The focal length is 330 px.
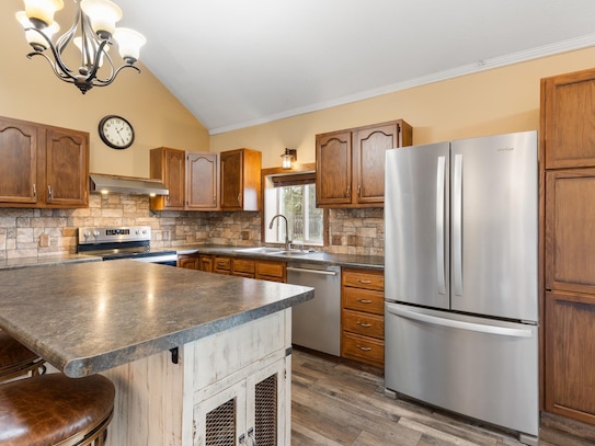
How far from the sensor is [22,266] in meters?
2.88

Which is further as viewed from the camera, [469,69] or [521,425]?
[469,69]

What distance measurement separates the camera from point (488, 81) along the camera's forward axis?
115 inches

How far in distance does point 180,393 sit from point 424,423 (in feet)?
6.06

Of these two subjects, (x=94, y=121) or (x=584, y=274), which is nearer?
(x=584, y=274)

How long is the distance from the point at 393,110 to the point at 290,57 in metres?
1.27

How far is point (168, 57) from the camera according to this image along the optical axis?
4.15 metres

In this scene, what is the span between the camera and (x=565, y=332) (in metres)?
2.09

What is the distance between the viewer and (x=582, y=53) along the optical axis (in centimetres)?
251

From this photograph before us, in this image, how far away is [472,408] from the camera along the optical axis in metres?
2.13

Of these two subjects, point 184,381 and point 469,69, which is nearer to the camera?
point 184,381

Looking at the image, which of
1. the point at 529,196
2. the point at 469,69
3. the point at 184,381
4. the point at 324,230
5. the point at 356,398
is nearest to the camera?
the point at 184,381

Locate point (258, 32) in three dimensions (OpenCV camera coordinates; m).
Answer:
(-0.41, -1.99, 3.40)

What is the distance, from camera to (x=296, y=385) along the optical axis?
2691mm

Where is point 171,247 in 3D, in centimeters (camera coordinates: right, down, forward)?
(-180, 34, 471)

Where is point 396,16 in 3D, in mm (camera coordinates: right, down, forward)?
(861, -1795, 2804)

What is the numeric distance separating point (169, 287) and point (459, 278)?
1.83 metres

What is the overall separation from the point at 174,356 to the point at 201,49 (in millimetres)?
3803

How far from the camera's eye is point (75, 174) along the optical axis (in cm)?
348

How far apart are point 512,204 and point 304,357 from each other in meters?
2.30

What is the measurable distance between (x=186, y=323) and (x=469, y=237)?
74.9 inches

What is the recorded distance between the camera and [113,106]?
162 inches

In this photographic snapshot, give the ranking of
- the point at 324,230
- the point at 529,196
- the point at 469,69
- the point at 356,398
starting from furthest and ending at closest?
the point at 324,230 → the point at 469,69 → the point at 356,398 → the point at 529,196
